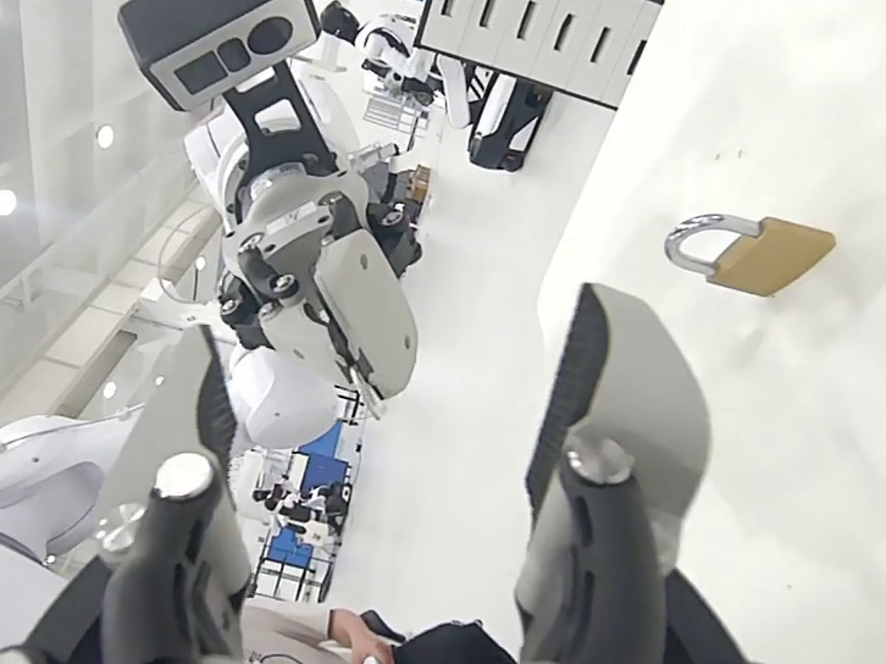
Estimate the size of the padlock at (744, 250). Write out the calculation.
Actual span ≈ 6.4 cm
Edges: (670, 232), (810, 267)
Span in the image = √((810 − 670)² + (267 − 232)²) = 144 px
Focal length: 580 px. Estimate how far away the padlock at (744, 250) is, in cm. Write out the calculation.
Distance from the camera = focal length × actual span / span in the image = 580 × 6.4 / 144 = 25.8 cm
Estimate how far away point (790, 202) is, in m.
0.28
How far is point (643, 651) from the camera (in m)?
0.06
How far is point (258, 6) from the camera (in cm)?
20.0
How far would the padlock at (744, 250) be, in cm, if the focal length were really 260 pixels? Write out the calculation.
Distance from the camera = focal length × actual span / span in the image = 260 × 6.4 / 144 = 11.6 cm
